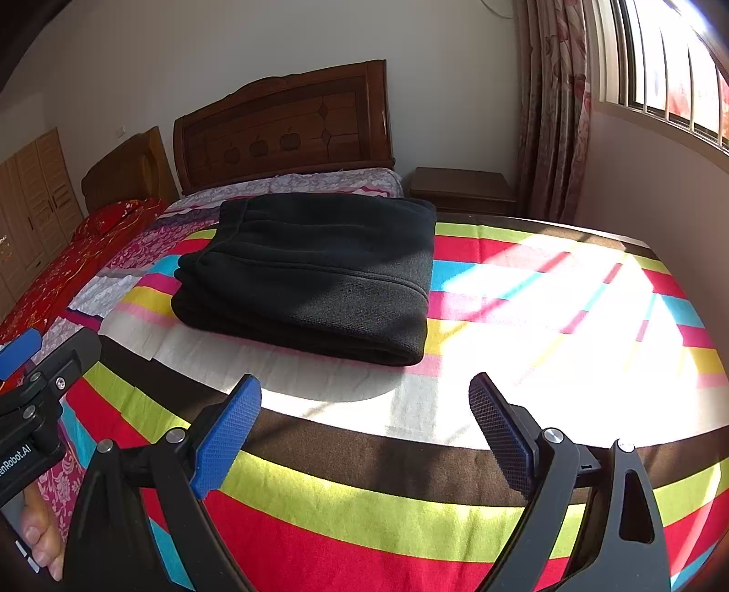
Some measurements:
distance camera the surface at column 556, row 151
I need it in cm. ~78.1 centimetres
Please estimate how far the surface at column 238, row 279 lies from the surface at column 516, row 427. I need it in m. ~0.255 metres
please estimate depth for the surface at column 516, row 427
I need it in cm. ~7.0 centimetres
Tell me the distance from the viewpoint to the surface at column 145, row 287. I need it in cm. ~41.0 centimetres
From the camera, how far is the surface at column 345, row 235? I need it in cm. ~29.9 centimetres
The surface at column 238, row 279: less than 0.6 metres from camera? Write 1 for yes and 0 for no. 1
